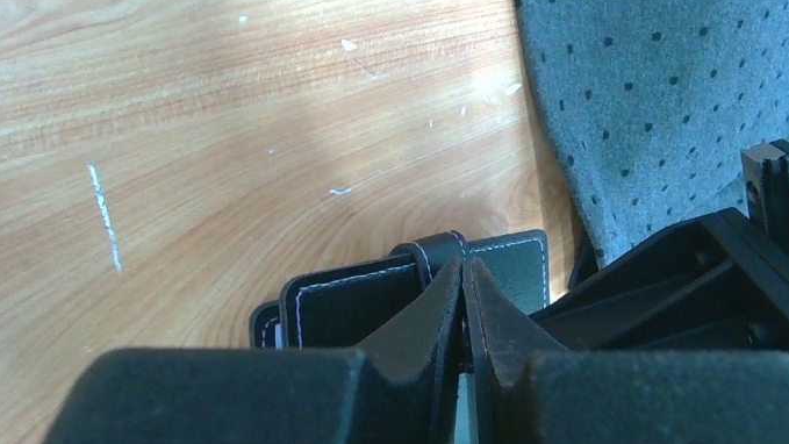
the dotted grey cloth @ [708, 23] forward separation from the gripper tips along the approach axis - 11.7 centimeters
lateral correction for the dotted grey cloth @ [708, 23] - 10.5 centimeters to the right
